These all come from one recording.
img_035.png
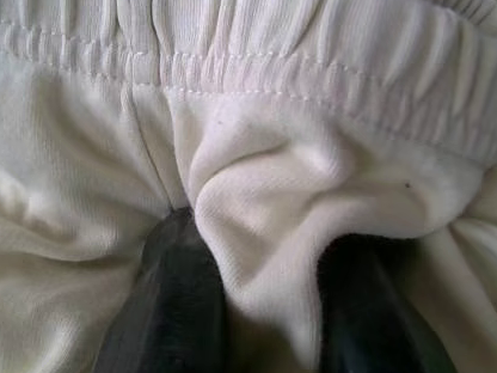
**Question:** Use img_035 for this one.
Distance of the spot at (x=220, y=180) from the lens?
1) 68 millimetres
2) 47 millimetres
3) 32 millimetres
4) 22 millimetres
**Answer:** 1

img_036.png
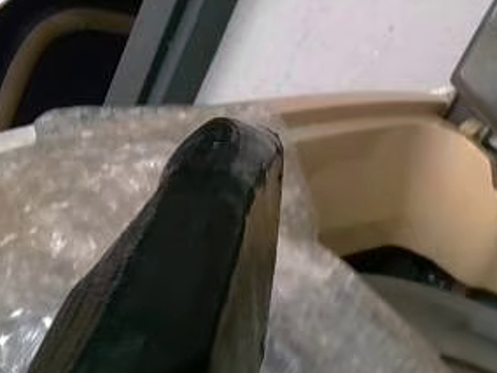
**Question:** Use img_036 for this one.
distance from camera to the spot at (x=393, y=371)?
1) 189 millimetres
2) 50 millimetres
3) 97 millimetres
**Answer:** 1

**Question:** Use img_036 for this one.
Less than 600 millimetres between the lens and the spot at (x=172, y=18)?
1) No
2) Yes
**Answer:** 1

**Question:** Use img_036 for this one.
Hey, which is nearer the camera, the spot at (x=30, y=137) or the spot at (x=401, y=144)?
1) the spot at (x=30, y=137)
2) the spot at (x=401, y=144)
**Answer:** 1

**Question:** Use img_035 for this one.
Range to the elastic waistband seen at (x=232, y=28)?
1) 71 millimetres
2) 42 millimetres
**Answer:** 1

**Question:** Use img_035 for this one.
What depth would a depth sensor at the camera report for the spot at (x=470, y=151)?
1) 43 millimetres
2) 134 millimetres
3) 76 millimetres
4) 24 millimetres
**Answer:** 3

